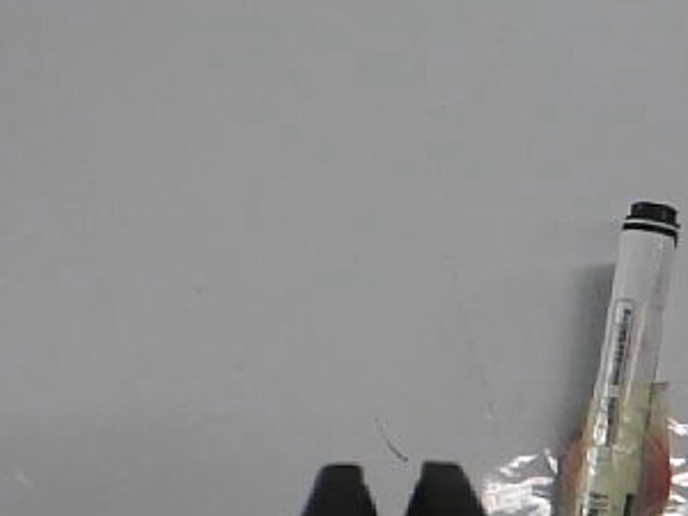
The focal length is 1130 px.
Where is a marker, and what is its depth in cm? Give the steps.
Pixel: (615, 425)
Endpoints: (586, 421), (645, 430)
Size in pixels = sqrt((645 - 586)^2 + (430 - 421)^2) = 60 px
Actual size: about 1.6 cm
Depth = focal length * actual size / size in pixels = 1130 * 1.6 / 60 = 30.1 cm
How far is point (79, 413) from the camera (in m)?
0.330
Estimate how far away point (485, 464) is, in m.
0.325
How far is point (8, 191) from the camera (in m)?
0.344
